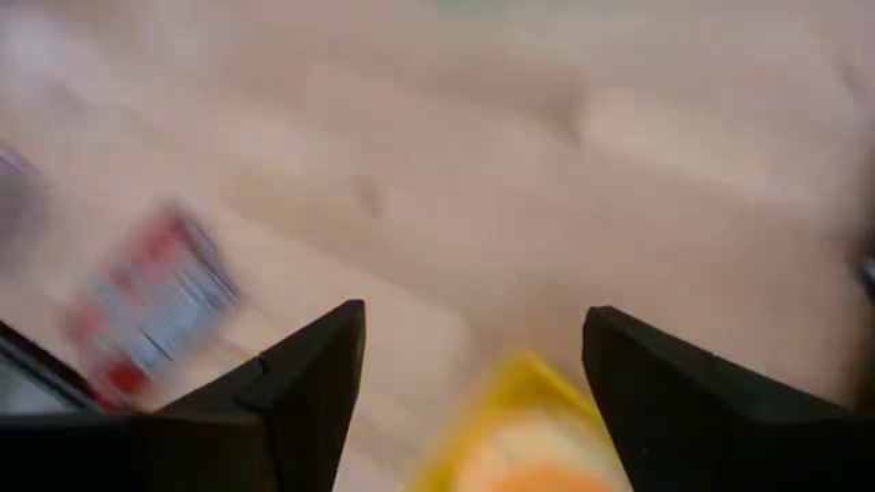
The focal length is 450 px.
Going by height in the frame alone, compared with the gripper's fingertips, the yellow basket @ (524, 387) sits lower.
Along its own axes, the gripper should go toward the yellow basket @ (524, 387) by 48 millimeters right and 136 millimeters down.
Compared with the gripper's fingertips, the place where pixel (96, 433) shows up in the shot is lower.
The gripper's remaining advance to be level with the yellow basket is 144 millimeters.
